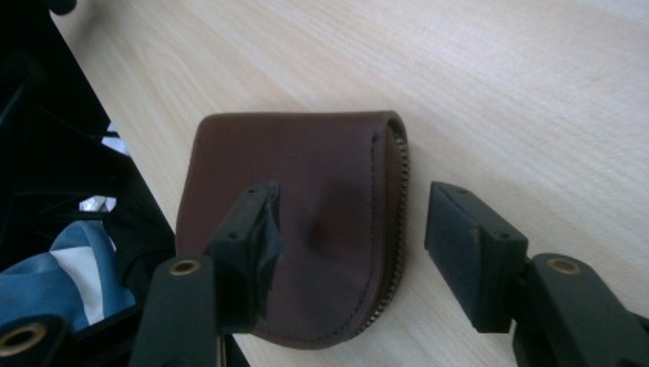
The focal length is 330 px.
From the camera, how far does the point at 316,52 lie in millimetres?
154

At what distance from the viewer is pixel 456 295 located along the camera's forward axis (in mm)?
78

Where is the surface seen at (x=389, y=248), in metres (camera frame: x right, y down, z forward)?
(0.023, 0.023, 0.115)

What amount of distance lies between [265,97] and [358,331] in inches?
4.63

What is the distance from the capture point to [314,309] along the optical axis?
0.395 feet

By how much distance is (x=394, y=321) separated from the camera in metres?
0.125

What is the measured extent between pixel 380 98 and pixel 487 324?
94 millimetres

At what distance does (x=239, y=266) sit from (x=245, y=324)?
0.042 feet

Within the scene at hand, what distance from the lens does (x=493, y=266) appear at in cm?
6.7

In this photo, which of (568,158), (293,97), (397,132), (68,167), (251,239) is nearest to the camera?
(251,239)

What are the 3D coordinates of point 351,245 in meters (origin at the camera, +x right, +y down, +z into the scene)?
(0.010, 0.022, 0.117)

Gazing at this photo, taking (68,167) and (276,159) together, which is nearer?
(276,159)

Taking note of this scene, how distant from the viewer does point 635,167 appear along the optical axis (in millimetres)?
92

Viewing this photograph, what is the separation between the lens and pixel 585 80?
10.0 cm

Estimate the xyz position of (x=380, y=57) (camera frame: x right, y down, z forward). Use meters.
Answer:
(0.024, -0.053, 0.139)

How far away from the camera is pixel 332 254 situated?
0.362ft

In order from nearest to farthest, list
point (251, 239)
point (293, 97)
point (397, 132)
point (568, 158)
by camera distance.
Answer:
point (251, 239), point (568, 158), point (397, 132), point (293, 97)

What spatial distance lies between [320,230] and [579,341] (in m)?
0.070

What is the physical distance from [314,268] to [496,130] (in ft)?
0.251

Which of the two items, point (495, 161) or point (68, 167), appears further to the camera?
point (68, 167)

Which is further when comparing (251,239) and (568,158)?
(568,158)

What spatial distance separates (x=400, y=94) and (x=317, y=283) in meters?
0.080

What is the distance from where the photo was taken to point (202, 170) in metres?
0.161
